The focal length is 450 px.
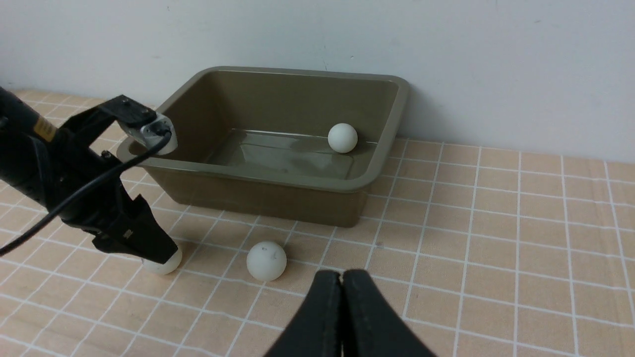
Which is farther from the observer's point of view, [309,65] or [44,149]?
[309,65]

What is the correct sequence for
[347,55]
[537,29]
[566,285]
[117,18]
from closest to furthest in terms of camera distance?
[566,285] < [537,29] < [347,55] < [117,18]

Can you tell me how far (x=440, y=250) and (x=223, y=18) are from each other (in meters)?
0.413

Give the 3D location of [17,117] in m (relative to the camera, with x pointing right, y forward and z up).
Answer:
(-0.213, 0.310, 0.048)

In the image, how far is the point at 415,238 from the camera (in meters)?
0.483

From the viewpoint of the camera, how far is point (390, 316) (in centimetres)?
9.0

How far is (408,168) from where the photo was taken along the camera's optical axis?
0.572 meters

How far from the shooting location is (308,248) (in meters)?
0.487

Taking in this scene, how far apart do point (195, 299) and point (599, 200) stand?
1.459ft

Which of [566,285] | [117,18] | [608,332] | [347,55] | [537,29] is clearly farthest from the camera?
[117,18]

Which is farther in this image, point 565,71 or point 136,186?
point 136,186

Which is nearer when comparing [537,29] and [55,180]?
[55,180]

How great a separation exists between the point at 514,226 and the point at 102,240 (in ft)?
1.323

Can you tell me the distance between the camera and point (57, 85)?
2.741 feet

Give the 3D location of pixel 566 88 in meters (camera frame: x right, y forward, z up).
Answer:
(0.268, 0.506, 0.111)

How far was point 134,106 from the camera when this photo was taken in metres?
0.399

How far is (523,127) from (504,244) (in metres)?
0.172

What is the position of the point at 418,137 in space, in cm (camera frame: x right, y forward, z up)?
(12.7, 62.2, 6.8)

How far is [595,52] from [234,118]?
46.5cm

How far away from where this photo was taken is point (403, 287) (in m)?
0.437

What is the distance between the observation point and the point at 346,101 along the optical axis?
0.597 metres

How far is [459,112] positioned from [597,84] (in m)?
0.152

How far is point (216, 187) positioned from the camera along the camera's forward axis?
1.640 ft
